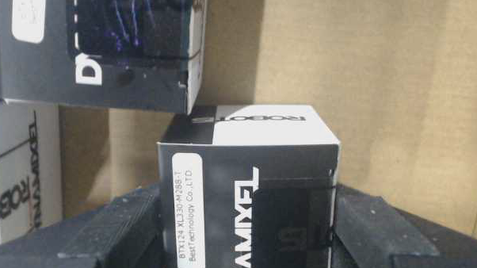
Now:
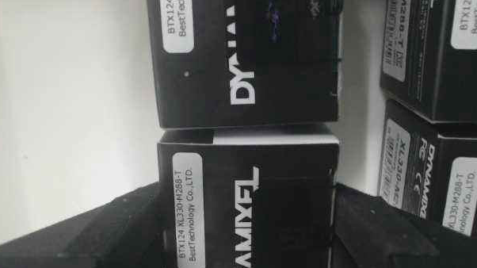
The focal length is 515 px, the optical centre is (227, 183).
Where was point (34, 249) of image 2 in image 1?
on the gripper
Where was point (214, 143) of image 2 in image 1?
moved
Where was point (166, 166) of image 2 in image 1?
moved
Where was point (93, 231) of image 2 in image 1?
on the gripper
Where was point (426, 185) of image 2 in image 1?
out of view
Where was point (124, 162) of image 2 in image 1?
out of view
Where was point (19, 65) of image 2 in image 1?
out of view
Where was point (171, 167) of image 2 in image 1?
moved
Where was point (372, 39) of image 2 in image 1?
out of view
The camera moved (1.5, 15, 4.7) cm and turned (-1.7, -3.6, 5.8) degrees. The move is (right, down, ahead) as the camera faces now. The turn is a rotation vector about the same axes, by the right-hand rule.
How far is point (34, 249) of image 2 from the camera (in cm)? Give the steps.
In image 1: it moves with the camera, so can't triangulate
Depth ≈ 9.4 cm
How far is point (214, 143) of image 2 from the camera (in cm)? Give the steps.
In image 1: it moved, so can't triangulate
Depth ≈ 13.2 cm
